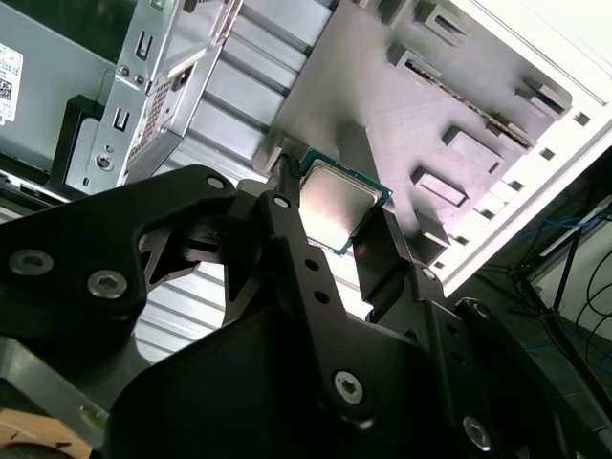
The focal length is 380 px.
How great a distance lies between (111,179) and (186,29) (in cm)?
8.5

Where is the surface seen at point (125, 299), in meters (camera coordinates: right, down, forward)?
(-0.031, 0.013, 0.066)

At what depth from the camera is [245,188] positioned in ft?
0.403

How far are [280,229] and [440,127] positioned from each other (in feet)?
0.961

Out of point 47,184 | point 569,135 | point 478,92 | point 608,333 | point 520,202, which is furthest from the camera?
point 608,333

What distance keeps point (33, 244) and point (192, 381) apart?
3.8cm

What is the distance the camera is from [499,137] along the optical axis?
0.326 m

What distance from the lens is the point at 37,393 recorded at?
6.3 cm

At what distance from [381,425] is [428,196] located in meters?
0.344

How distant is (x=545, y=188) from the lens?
0.384 meters

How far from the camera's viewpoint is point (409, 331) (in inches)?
4.00

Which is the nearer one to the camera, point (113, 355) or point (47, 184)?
point (113, 355)

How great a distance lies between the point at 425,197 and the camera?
385 mm

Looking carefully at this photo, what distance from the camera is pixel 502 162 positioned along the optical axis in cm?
35.0

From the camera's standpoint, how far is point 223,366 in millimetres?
66

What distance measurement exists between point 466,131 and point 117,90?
0.293 metres

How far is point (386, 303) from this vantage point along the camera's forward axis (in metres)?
0.133

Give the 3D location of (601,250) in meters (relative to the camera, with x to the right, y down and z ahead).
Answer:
(1.016, 0.081, 1.281)

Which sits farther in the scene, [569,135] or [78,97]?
[569,135]

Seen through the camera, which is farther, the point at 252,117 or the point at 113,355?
the point at 252,117

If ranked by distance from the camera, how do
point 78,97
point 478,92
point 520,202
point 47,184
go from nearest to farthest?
point 78,97 → point 47,184 → point 478,92 → point 520,202

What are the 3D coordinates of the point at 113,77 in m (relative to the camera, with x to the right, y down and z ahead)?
(-0.093, -0.072, 0.183)

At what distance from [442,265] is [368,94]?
0.221 metres
